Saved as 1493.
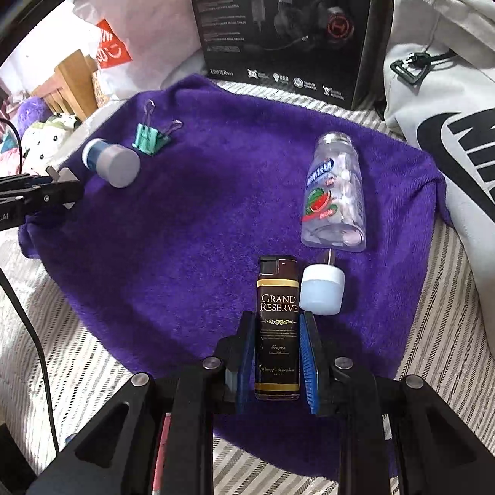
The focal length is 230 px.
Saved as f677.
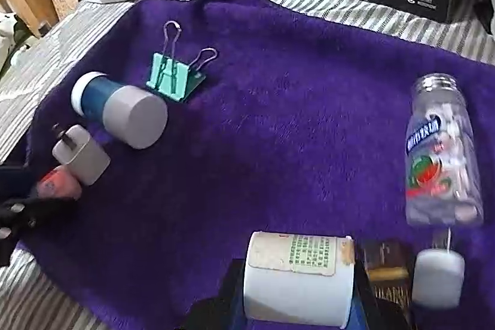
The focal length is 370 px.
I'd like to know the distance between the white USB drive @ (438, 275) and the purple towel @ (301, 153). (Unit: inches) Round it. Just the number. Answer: 4
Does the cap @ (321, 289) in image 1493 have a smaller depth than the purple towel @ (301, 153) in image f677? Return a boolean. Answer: True
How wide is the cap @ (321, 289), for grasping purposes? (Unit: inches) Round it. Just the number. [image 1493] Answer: 1
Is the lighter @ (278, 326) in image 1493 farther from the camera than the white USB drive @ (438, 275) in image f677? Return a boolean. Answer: False
